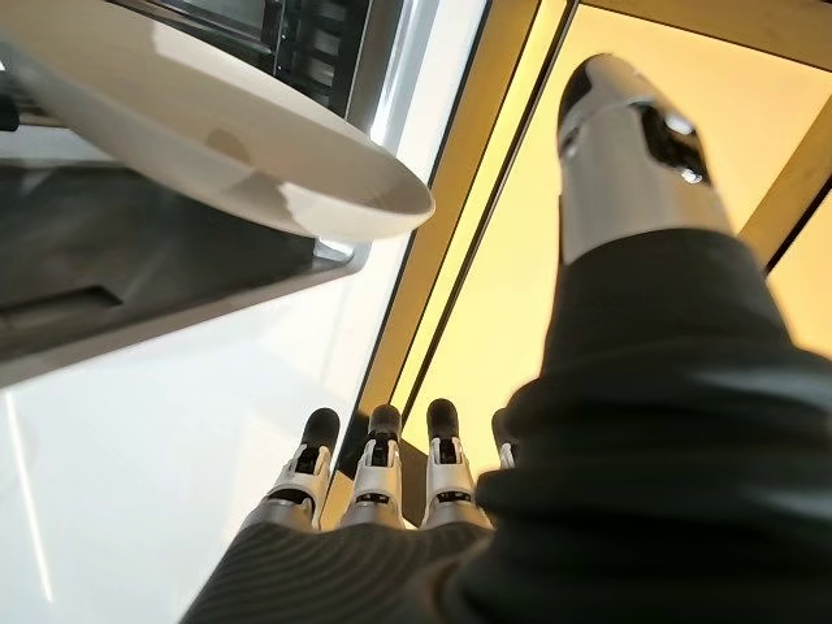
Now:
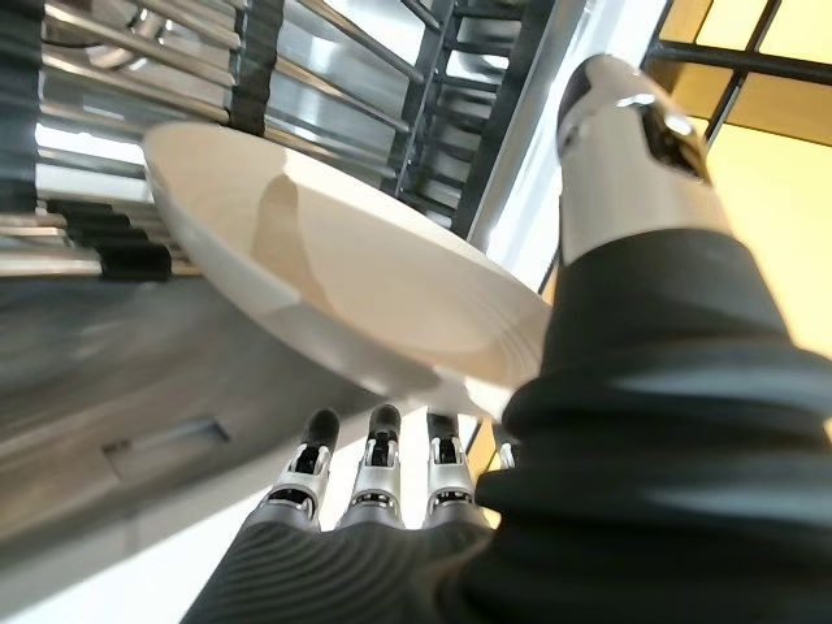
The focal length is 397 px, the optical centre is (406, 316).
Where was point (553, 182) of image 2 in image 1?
[426, 62]
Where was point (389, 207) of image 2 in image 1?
[262, 84]
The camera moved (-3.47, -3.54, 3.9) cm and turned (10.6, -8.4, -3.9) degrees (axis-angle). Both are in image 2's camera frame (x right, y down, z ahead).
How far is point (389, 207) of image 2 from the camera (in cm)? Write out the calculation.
Same point in image 1: (262, 84)
Lens distortion: small
With the camera's turn undone = (262, 84) rotated by (-10.6, 8.4, 3.9) degrees = (346, 174)
Shift in x = 346 − 389 = -43 px
Pixels from centre = 346 − 406 = -60 px
Depth = (focal length × move right − pixels from centre × move ahead) ÷ shift = (397 × (-3.47) − (-60) × 3.9) ÷ (-43) = (-1377.59 − (-234)) ÷ (-43) = -1143.59 ÷ (-43) = 26.6 cm
